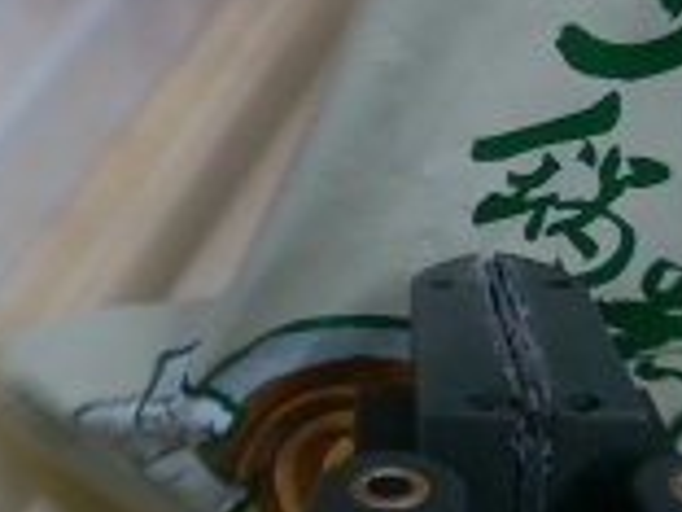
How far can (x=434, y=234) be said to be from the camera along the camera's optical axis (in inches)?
5.11

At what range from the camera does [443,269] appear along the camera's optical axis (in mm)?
124

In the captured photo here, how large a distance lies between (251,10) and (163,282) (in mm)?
79

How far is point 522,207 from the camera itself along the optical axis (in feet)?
0.431

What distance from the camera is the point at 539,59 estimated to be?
0.411 ft

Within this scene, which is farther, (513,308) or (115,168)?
(115,168)

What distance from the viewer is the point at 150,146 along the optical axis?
0.702 ft

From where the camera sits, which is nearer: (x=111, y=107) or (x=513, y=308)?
(x=513, y=308)

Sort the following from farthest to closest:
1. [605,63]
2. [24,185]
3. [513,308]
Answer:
[24,185]
[605,63]
[513,308]

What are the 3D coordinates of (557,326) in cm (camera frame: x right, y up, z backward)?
(2.2, -0.7, -9.6)

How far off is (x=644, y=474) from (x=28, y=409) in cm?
13.3

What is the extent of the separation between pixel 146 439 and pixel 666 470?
0.092m

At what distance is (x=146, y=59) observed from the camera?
8.09 inches

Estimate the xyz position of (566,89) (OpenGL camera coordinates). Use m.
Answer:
(0.031, 0.022, -0.127)

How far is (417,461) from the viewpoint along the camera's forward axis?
75 mm

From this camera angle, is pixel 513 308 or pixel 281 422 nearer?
pixel 513 308

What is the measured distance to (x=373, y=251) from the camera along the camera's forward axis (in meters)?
0.129

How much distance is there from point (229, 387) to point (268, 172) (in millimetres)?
87

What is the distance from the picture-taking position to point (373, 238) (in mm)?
129

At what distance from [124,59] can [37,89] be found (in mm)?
35

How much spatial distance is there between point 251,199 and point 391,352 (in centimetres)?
8.8

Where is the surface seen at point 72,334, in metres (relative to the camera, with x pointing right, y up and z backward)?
(-0.051, -0.015, -0.186)

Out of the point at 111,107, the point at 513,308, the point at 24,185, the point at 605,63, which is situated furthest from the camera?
the point at 111,107
